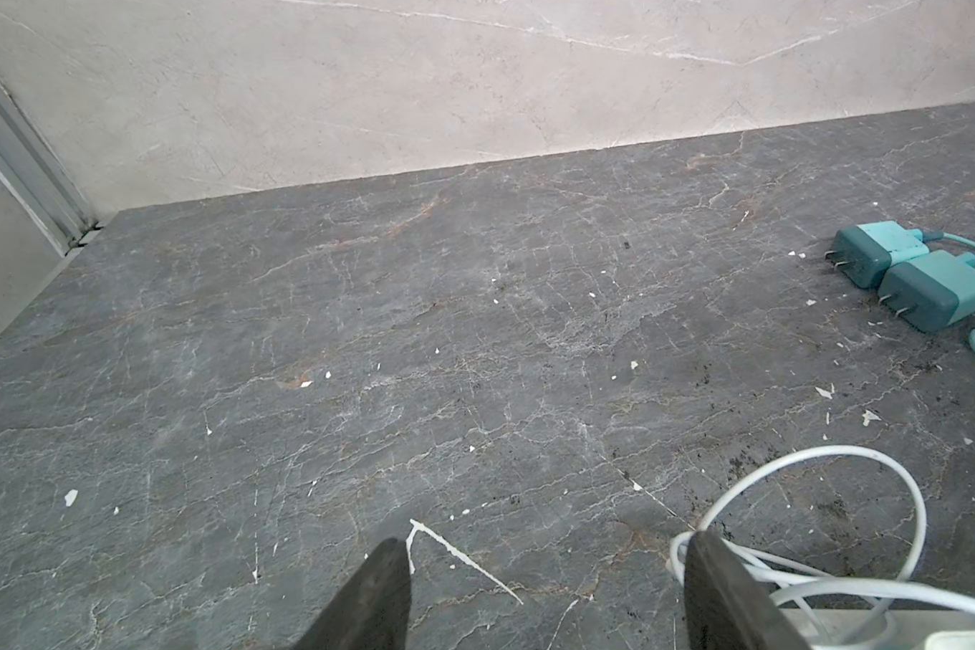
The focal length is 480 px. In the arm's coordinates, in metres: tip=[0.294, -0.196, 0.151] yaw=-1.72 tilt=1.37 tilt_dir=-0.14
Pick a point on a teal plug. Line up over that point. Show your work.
Teal plug: pixel (936, 287)
Where the gripper would land: below the picture
Error right in the picture ≈ 0.243 m
Error up in the picture ≈ 0.195 m
Picture right, in the arm's axes = (cos(yaw), sin(yaw)) = (cos(-1.72), sin(-1.72)) = (-0.149, -0.989)
Picture up, in the arm's axes = (-sin(yaw), cos(yaw)) = (0.989, -0.149)
Move = error right × picture right + error up × picture up = 0.243 × (-0.149, -0.989) + 0.195 × (0.989, -0.149) = (0.157, -0.269) m
Goal = tip + move = (0.294, -0.196) + (0.157, -0.269) = (0.451, -0.465) m
Distance to move = √(0.157² + (-0.269)²) = 0.311 m
Lined up already (within 0.02 m)? 0.311 ≥ 0.02, so no
